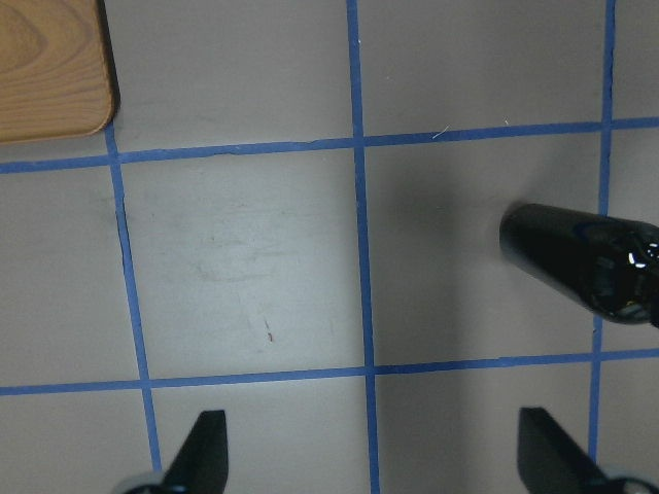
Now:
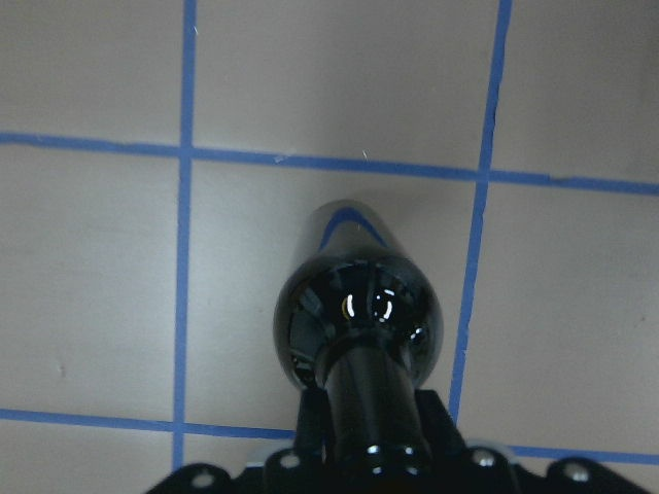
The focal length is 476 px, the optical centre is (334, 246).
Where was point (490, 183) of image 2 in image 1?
[613, 131]
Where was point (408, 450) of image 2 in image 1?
moved
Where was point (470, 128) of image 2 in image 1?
[592, 87]
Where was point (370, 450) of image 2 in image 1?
out of view
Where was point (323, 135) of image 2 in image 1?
[471, 111]
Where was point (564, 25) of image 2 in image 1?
out of view
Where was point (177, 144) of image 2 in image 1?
[351, 137]
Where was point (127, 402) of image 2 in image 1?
[326, 356]
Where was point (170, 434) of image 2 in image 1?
[363, 377]
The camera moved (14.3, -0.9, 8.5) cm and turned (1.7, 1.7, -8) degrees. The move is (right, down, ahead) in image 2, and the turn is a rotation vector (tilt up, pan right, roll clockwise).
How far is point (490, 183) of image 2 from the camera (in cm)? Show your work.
Same point in image 1: (613, 131)
Lens distortion: small
Corrected for the turn = (613, 131) rotated by (-1.7, -1.7, 8) degrees = (605, 186)
Parallax in x = 605 - 490 = 115 px
Pixels from centre = 605 - 334 = 271 px
Depth = (focal length · move right - pixels from centre · move ahead) / parallax = (476 · 14.3 - 271 · 8.5) / 115 = (6806.8 - 2303.5) / 115 = 4503.3 / 115 = 39.2 cm
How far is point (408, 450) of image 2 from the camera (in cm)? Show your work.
Same point in image 1: it moved, so can't triangulate
Estimated depth ≈ 11.6 cm
